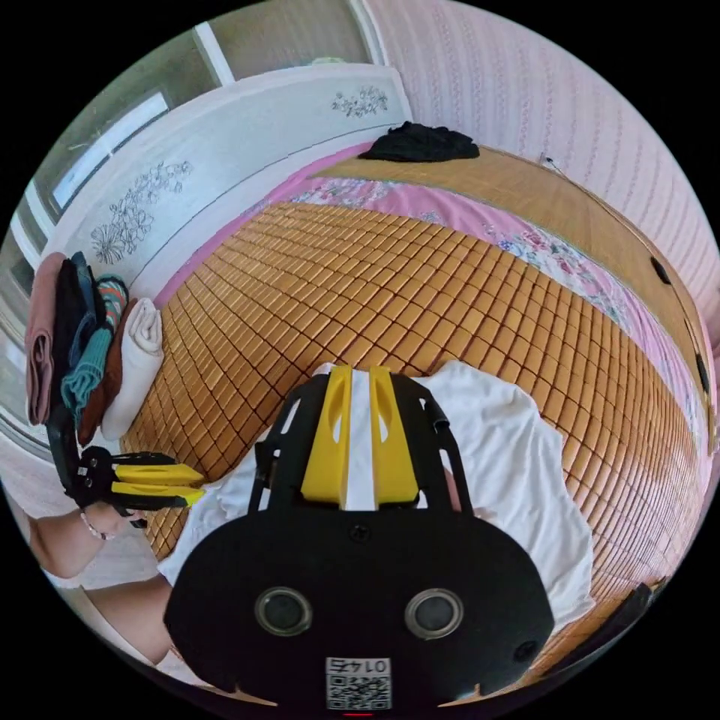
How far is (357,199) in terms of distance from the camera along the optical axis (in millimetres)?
423

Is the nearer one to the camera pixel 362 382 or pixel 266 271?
pixel 362 382

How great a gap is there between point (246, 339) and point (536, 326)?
1.339ft

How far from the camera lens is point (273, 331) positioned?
10.98 inches

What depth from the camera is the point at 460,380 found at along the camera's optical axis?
0.661 ft

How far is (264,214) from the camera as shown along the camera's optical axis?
49.8cm

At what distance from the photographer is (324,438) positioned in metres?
0.07

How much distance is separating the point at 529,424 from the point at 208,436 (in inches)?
15.21

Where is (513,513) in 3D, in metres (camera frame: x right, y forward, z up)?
(0.147, 0.143, -0.141)

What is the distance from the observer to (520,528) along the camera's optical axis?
13.4cm

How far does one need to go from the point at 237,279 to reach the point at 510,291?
48.5cm

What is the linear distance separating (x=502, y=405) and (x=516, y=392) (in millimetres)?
23

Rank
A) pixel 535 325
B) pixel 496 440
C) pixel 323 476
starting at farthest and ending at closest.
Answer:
1. pixel 535 325
2. pixel 496 440
3. pixel 323 476

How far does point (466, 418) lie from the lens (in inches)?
7.39

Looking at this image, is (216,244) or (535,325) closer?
(535,325)

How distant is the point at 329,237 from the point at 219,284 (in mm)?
256

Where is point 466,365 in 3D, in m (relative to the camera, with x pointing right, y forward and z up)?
(0.111, 0.207, 0.003)

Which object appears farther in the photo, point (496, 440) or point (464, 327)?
point (464, 327)

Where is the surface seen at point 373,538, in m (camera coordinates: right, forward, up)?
(0.003, 0.042, -0.042)

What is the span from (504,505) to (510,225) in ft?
1.55

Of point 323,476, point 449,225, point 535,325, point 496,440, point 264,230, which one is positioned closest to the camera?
point 323,476

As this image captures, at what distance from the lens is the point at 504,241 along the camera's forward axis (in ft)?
0.94

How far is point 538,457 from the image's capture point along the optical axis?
15.4 centimetres
